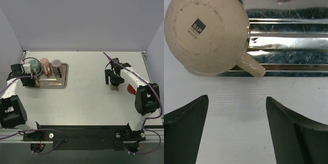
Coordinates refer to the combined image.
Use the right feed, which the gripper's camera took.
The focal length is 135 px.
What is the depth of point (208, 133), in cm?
26.0
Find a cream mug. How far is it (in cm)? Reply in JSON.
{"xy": [207, 36], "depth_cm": 13.2}
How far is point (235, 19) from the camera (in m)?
0.14
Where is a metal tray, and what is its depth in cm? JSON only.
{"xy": [296, 41], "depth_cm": 21.7}
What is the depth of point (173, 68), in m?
0.23
